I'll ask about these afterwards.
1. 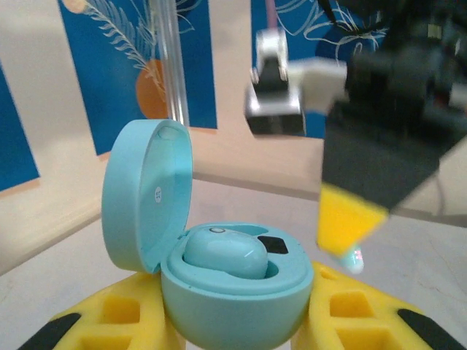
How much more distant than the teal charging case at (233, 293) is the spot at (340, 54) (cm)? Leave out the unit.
52.9

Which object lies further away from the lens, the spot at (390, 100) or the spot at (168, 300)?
spot at (390, 100)

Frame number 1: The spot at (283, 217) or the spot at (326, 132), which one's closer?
spot at (326, 132)

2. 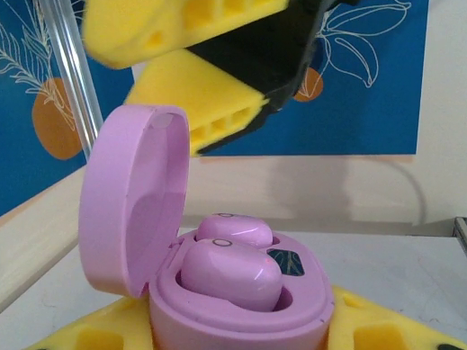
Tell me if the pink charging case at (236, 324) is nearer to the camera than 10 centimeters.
yes

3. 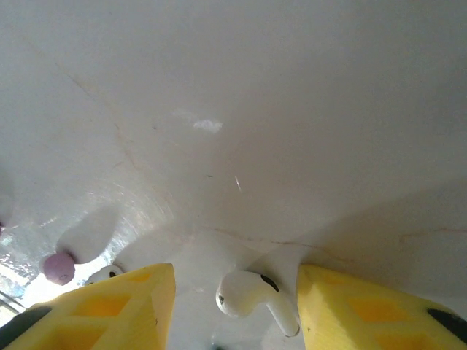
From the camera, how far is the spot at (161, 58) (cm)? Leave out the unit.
6.9

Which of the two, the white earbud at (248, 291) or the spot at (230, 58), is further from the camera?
white earbud at (248, 291)

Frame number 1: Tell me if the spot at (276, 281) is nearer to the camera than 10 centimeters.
yes

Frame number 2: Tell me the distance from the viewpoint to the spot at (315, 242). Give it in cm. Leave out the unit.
62.6

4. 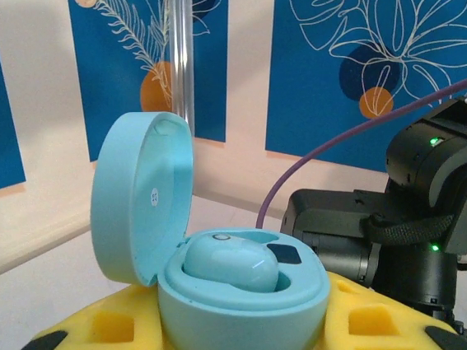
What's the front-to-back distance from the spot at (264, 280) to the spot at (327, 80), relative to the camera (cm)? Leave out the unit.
57.9

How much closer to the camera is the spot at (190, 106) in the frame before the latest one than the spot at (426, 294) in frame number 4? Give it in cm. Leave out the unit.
13.7

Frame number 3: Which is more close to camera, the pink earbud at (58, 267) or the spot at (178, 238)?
spot at (178, 238)

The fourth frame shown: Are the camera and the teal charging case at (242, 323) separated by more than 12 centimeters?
no

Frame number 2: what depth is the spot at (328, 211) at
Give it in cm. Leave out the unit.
71.0

